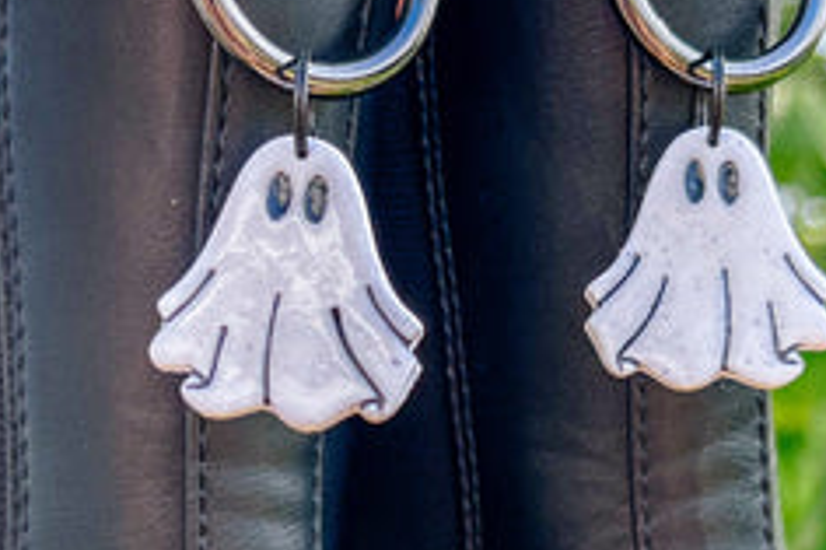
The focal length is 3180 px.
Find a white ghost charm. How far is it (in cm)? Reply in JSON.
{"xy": [292, 299], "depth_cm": 39.1}
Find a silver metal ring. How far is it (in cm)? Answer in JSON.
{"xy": [239, 19], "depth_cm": 38.2}
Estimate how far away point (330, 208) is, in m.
0.395
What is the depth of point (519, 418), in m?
0.438
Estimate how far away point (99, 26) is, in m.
0.392
